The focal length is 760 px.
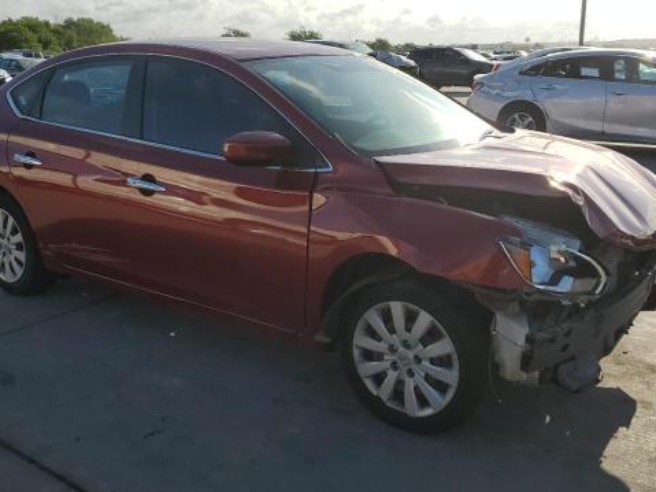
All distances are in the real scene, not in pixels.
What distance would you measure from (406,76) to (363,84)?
0.64 m

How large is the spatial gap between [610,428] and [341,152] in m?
1.69

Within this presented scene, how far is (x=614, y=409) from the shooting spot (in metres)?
3.50

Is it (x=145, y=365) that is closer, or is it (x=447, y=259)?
(x=447, y=259)

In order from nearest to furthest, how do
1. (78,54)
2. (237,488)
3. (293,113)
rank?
(237,488) < (293,113) < (78,54)

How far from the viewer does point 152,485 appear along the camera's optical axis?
2918mm

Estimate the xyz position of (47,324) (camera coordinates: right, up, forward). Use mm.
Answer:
(-1666, -463, 4504)

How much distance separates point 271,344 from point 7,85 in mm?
2500

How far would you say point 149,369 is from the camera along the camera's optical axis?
392 cm

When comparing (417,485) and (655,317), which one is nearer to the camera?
(417,485)

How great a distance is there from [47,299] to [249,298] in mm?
1926

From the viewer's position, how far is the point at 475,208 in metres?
3.10

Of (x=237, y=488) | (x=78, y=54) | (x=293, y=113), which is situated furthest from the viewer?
(x=78, y=54)

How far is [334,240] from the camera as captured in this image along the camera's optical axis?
10.8ft

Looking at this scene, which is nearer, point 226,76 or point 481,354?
point 481,354

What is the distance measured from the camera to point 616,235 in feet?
10.1

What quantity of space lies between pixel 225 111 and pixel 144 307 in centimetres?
158

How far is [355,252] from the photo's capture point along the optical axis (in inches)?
128

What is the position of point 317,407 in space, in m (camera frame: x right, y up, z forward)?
(-0.05, -0.75, 3.53)

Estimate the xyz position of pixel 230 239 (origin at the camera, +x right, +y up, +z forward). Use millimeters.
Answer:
(-465, 33, 3631)

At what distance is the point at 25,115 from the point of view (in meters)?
4.69

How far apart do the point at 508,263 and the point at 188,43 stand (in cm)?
225

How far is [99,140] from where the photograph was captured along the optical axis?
13.7 feet
